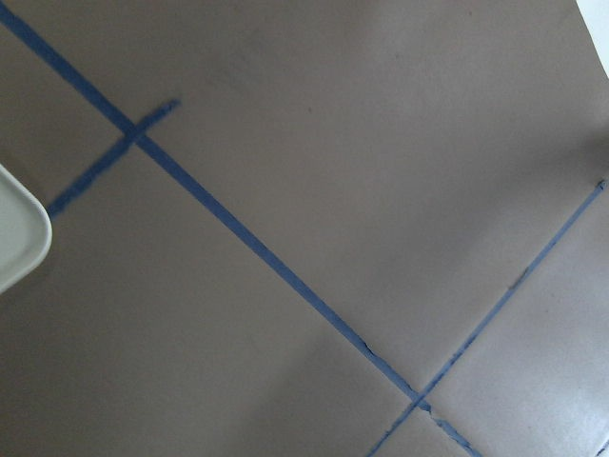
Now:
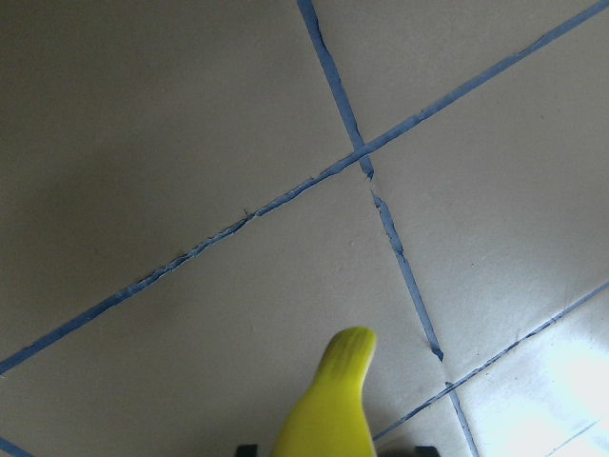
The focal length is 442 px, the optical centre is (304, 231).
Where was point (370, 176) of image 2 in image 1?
[429, 410]
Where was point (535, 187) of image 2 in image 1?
[559, 354]
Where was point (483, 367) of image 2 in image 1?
out of view
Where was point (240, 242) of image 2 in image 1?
out of view
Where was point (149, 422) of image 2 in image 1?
out of view
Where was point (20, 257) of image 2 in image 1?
out of view
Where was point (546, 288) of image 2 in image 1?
[599, 413]
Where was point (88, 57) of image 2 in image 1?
[226, 437]
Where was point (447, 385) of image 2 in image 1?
out of view
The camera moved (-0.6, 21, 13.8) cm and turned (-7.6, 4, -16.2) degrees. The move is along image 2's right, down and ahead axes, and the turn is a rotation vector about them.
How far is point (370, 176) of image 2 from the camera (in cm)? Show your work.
Same point in image 1: (429, 410)
Lens distortion: small
Without the rotation = (429, 410) rotated by (7.6, -4, 16.2) degrees = (348, 365)
Shift in y = 365 - 176 = 189 px
Pixels from centre = 365 - 231 = 134 px
Depth = (focal length · move down - pixels from centre · move ahead) / shift = (442 · 21 - 134 · 13.8) / 189 = (9282 - 1849.2) / 189 = 7432.8 / 189 = 39.3 cm
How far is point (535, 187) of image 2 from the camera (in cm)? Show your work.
Same point in image 1: (559, 354)
Lens distortion: small
Without the rotation = (559, 354) rotated by (7.6, -4, 16.2) degrees = (479, 347)
Shift in y = 347 - 187 = 160 px
Pixels from centre = 347 - 231 = 116 px
Depth = (focal length · move down - pixels from centre · move ahead) / shift = (442 · 21 - 116 · 13.8) / 160 = (9282 - 1600.8) / 160 = 7681.2 / 160 = 48.0 cm
